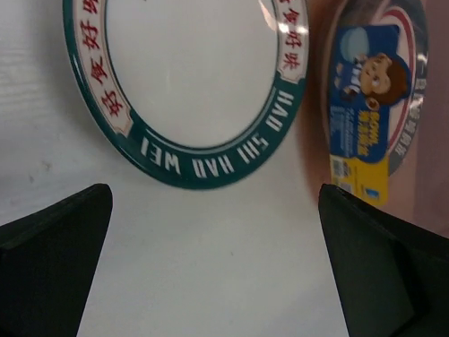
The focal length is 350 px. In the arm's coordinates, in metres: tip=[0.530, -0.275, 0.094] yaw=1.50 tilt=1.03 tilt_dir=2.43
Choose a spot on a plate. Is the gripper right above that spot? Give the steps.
Plate: at (185, 24)
Where the gripper would land: (122, 169)
Gap right in the image ≈ 0.045 m
Gap up in the image ≈ 0.087 m
Image right, in the arm's axes = (cos(yaw), sin(yaw)) = (cos(1.50), sin(1.50)) = (0.071, 0.997)
Image up, in the arm's axes = (-sin(yaw), cos(yaw)) = (-0.997, 0.071)
Move = gap right × image right + gap up × image up = 0.045 × (0.071, 0.997) + 0.087 × (-0.997, 0.071) = (-0.084, 0.051) m
Goal = tip + move = (0.530, -0.275) + (-0.084, 0.051) = (0.446, -0.224) m
Length of the move = √((-0.084)² + 0.051²) = 0.098 m
Lined up (within 0.02 m)? 0.098 ≥ 0.02, so no
